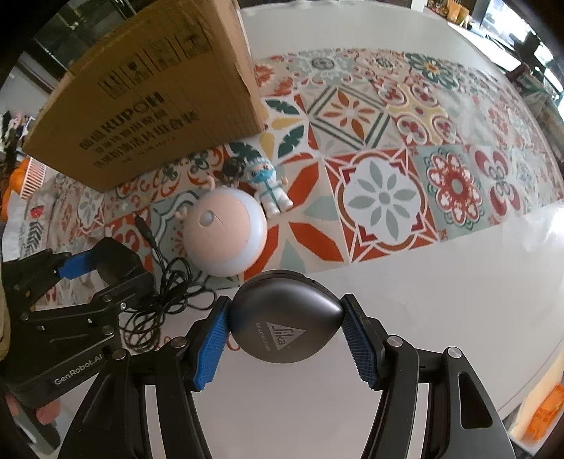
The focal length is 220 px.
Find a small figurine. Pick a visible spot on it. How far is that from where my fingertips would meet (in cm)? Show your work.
Where the fingertips would meet: at (287, 303), depth ≈ 12.9 cm
Small figurine: at (259, 176), depth ≈ 16.3 cm
Forward = object depth − fingertip depth = 16.3 − 12.9 = 3.4 cm
Right of the fingertips ≈ -2.1 cm
Down from the fingertips ≈ -8.9 cm
Distance = √(forward² + right² + down²) = √(3.4² + (-2.1)² + (-8.9)²) = 9.8 cm
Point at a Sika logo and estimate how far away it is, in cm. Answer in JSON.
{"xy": [282, 335], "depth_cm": 10.2}
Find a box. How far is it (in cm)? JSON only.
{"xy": [165, 88], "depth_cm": 10.6}
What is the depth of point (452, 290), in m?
0.155
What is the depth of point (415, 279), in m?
0.162
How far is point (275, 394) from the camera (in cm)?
16.0
